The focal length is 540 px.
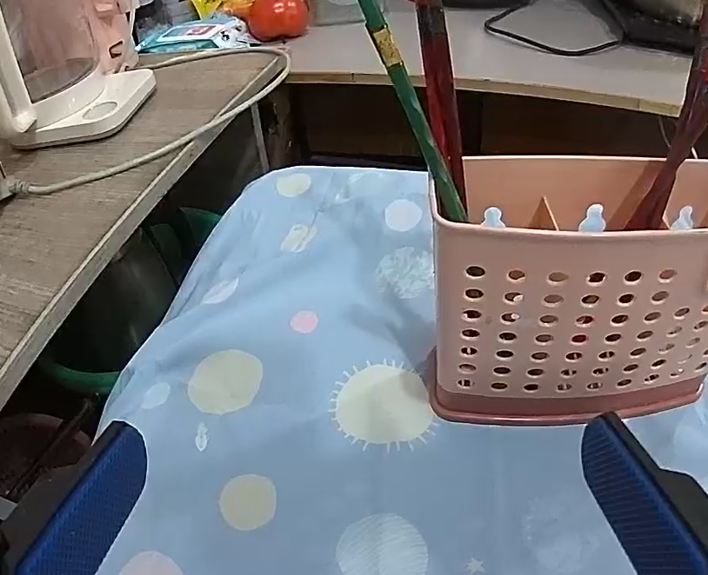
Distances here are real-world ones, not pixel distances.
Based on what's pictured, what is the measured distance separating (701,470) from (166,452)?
1.086 feet

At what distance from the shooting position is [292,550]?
0.264 meters

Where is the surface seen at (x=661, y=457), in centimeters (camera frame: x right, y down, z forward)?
(18.5, 10.5, 27.4)

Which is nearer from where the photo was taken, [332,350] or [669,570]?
[669,570]

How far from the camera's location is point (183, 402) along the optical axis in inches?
13.34

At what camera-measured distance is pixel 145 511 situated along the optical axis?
0.282 m

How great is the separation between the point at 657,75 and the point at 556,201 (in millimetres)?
510

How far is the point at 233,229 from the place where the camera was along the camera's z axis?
47.0cm

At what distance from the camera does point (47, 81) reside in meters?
0.490

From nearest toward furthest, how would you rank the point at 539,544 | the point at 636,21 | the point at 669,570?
the point at 669,570 < the point at 539,544 < the point at 636,21

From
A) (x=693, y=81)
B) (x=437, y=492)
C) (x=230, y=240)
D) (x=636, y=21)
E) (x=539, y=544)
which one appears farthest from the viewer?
(x=636, y=21)

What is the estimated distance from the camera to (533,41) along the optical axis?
2.277ft

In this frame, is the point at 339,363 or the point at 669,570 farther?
the point at 339,363

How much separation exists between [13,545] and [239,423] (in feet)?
0.871

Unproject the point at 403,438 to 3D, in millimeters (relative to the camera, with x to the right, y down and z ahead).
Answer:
(29, 90, 311)

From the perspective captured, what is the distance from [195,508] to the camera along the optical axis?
284mm

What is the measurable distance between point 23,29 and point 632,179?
1.883 feet

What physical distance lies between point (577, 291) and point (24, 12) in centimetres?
56.5

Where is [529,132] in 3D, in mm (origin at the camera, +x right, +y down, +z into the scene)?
(249, -219, 708)

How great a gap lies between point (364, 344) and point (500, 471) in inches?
5.04

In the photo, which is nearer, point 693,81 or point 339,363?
point 693,81

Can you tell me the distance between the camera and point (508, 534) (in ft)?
0.852

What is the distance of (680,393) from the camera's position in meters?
0.294
